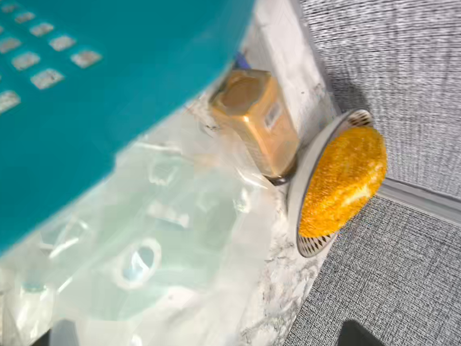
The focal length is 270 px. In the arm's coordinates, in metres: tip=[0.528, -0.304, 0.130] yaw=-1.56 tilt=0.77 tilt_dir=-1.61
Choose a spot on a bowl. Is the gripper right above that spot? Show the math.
Bowl: at (315, 246)
Going straight down, the gripper lands at: (75, 200)
Gap right in the picture ≈ 0.301 m
Gap up in the picture ≈ -0.191 m
Picture right, in the arm's axes = (cos(yaw), sin(yaw)) = (cos(-1.56), sin(-1.56)) = (0.011, -1.000)
Picture up, in the arm's axes = (-sin(yaw), cos(yaw)) = (1.000, 0.011)
Move = gap right · picture right + gap up · picture up = 0.301 · (0.011, -1.000) + (-0.191) · (1.000, 0.011) = (-0.188, -0.303) m
Goal = tip + move = (0.528, -0.304) + (-0.188, -0.303) = (0.340, -0.607) m
Distance to move = √((-0.188)² + (-0.303)²) = 0.357 m
Lined up (within 0.02 m)? 0.357 ≥ 0.02, so no
